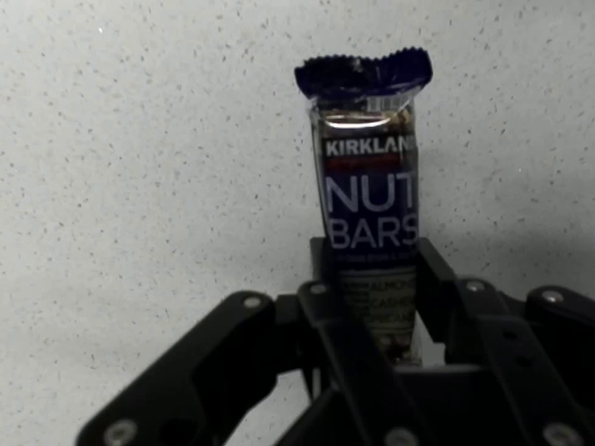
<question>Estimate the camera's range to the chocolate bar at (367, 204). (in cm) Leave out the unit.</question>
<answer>14.5</answer>
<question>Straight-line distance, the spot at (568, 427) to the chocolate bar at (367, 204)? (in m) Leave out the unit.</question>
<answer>0.084</answer>
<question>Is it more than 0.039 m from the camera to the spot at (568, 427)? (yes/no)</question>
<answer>yes</answer>
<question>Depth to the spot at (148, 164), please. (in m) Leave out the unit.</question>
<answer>0.299</answer>
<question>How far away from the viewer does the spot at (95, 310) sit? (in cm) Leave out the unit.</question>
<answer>33.0</answer>
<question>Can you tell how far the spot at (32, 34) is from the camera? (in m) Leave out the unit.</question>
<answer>0.284</answer>
